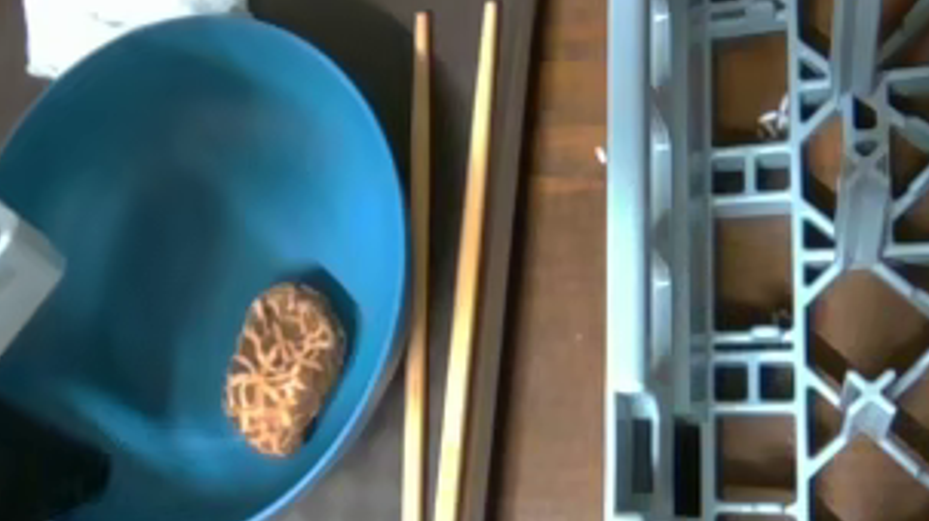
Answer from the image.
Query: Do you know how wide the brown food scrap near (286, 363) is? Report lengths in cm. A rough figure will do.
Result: ~4 centimeters
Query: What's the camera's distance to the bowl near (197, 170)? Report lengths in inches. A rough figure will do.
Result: ~16 inches
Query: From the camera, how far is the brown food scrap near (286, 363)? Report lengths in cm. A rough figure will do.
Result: ~36 centimeters
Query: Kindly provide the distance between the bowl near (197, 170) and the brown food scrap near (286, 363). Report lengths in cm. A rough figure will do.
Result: ~11 centimeters
